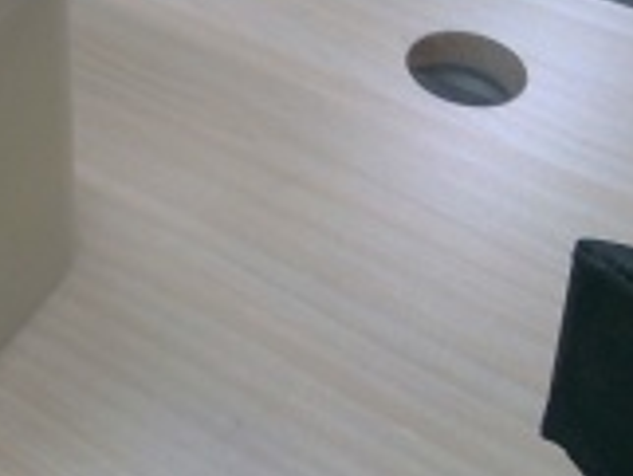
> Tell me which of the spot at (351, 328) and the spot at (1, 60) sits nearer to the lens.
spot at (1, 60)
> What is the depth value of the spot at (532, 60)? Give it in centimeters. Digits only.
38.4
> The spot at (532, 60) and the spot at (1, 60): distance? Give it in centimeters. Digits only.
25.7
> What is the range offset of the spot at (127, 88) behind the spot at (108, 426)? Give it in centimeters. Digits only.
9.4
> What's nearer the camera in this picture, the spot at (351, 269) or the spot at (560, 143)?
spot at (351, 269)
